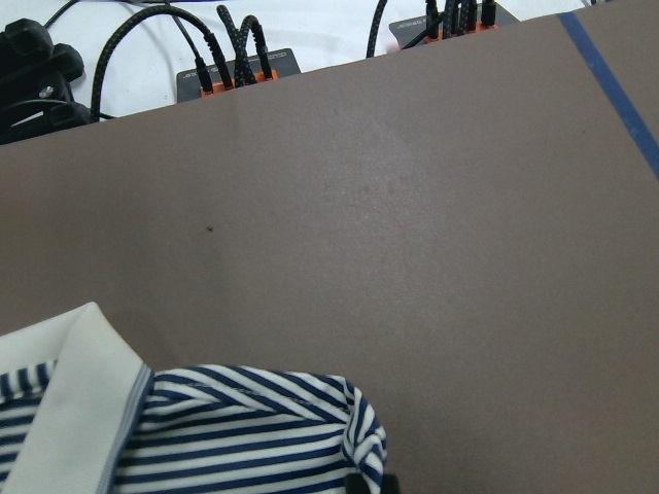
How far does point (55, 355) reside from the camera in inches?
7.49

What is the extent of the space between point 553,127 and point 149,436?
0.233 metres

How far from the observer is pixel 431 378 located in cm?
19.3

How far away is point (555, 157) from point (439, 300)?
0.315ft

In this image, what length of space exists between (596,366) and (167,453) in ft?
0.566

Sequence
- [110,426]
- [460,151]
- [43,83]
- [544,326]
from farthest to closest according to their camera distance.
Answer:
[43,83] → [460,151] → [544,326] → [110,426]

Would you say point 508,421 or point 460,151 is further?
point 460,151

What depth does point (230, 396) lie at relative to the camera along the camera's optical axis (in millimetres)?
184

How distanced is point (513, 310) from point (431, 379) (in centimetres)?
4.7

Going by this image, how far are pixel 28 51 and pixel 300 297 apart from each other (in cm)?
26.8

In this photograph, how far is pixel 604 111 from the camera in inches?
9.59

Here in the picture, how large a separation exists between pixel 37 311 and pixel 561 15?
12.32 inches

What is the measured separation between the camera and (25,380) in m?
0.186

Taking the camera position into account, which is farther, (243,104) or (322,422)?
(243,104)

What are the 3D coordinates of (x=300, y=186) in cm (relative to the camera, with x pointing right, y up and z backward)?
(-1.5, 2.9, -23.1)

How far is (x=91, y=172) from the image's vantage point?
0.237 meters

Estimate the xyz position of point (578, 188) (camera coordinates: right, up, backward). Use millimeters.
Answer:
(117, 27, -226)

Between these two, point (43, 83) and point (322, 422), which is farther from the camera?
point (43, 83)

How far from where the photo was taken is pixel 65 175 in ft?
0.778

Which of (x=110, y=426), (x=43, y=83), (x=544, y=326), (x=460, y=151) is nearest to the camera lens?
(x=110, y=426)

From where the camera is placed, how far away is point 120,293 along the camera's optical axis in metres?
0.212

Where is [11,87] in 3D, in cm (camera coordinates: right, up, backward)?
(-22.7, 11.2, -33.7)

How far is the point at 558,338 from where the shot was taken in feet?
0.648
